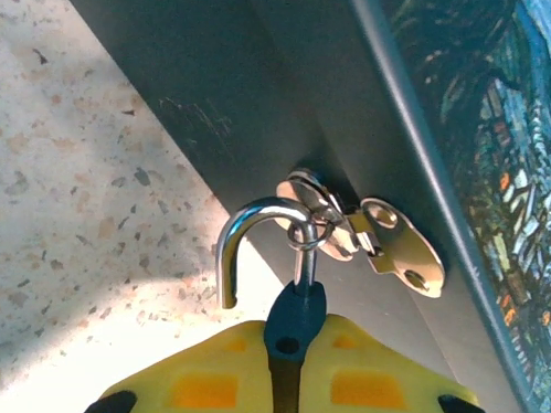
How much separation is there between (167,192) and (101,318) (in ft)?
0.113

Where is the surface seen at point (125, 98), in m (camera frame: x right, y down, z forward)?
(-0.036, -0.026, 0.102)

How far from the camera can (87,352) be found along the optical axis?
0.343 ft

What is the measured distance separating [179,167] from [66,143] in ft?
0.092

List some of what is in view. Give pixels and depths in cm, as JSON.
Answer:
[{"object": "key", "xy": [296, 319], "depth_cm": 8.8}, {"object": "silver hooked shackle", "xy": [228, 245], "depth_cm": 9.0}, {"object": "brass hasp", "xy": [395, 249], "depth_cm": 7.5}]

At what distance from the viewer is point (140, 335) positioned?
0.368 feet

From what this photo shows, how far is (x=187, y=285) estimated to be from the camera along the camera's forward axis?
119mm

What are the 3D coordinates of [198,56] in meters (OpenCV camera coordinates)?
(-0.014, -0.027, 0.076)

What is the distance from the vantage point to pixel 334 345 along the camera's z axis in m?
0.079

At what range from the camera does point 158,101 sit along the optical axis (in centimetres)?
10.0

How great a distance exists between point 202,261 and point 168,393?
0.057 m

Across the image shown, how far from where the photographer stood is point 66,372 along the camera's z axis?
0.334 feet

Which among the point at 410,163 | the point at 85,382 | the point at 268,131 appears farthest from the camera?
the point at 85,382

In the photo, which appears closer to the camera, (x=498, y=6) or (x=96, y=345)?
(x=498, y=6)

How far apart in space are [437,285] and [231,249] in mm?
41

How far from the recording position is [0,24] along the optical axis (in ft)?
0.279

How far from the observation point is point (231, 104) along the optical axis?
0.263 feet

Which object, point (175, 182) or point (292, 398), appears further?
point (175, 182)
